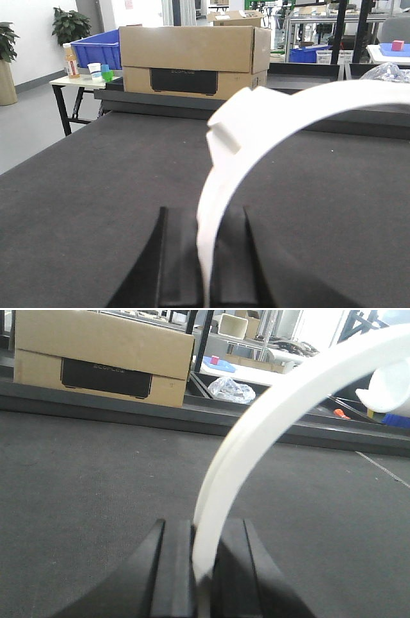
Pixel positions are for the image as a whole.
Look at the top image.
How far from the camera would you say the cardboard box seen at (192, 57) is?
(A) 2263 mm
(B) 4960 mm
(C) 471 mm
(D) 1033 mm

D

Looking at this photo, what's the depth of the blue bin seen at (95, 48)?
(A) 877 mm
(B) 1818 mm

B

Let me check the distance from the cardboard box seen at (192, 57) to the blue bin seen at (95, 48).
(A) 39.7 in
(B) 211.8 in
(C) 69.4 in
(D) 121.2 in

A

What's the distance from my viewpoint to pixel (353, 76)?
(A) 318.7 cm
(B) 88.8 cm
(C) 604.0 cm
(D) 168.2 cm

D

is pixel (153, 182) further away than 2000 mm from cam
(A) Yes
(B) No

B

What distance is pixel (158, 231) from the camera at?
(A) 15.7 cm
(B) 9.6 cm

B

